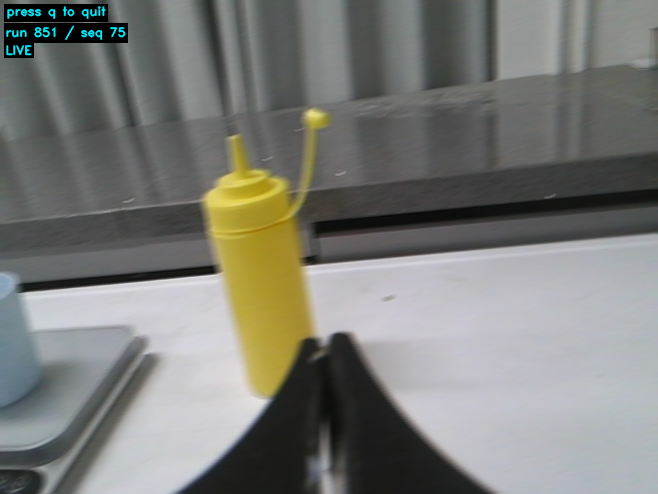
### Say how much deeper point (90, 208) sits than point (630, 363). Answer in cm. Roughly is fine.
23 centimetres

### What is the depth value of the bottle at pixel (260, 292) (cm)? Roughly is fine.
36 centimetres

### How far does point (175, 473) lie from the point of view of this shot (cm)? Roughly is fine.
35 centimetres

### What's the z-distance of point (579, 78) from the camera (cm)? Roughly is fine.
96 centimetres

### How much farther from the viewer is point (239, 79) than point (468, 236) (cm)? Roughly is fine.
53 centimetres

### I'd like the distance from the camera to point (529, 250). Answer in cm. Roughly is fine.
57 centimetres

